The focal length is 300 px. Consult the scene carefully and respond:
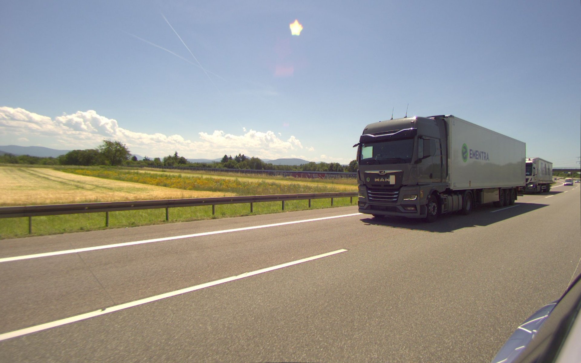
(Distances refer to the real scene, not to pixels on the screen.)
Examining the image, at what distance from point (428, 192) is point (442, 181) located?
1305 mm

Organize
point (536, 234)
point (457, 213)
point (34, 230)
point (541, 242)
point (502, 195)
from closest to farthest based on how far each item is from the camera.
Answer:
1. point (541, 242)
2. point (536, 234)
3. point (34, 230)
4. point (457, 213)
5. point (502, 195)

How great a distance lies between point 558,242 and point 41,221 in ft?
56.2

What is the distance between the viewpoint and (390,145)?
13.0 m

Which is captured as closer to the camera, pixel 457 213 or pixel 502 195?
pixel 457 213

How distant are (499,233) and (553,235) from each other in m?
1.28

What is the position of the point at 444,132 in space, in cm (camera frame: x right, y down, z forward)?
(600, -166, 1146)

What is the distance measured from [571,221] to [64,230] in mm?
16519

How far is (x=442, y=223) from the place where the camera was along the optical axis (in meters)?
10.1

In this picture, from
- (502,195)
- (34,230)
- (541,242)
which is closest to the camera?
(541,242)

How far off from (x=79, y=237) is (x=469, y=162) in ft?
47.2

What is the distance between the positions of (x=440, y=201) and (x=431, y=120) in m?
2.88

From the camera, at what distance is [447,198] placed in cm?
1133

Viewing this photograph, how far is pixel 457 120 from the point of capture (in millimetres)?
11946

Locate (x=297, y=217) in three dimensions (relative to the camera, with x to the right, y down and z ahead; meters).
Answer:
(0.43, 1.49, 11.65)

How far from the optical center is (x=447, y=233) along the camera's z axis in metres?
8.38

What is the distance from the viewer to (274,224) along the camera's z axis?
1052cm

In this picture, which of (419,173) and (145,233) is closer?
(145,233)

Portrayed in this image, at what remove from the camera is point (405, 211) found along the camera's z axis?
34.2ft

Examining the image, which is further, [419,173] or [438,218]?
[438,218]

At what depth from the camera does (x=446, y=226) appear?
373 inches

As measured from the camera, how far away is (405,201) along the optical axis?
10.4m

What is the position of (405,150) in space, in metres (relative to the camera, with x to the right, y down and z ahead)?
(5.01, -1.10, 12.62)
